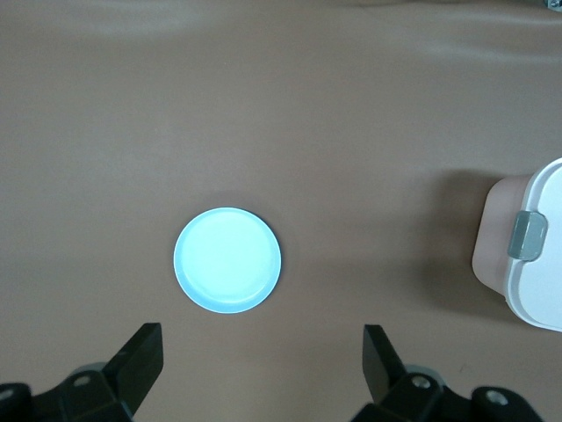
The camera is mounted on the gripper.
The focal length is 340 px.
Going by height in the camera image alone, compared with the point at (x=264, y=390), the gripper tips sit higher.
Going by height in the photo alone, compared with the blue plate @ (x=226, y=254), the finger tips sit lower.
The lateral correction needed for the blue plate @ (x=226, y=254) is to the left.
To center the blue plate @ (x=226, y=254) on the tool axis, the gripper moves 3.6 inches to the left and 1.8 inches down.
